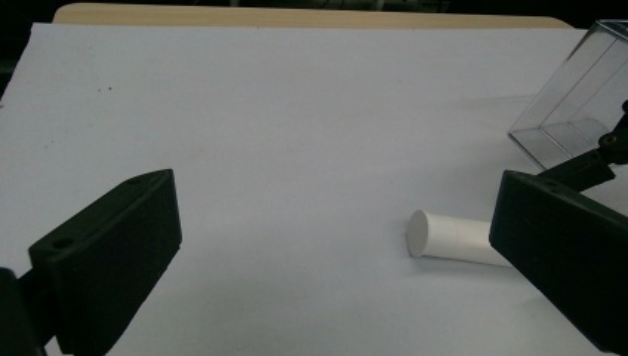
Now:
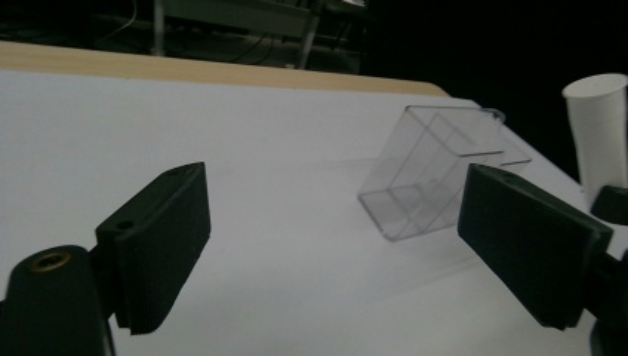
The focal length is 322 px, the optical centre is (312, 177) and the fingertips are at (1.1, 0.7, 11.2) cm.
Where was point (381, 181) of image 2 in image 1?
[534, 119]
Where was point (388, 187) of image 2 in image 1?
[540, 125]
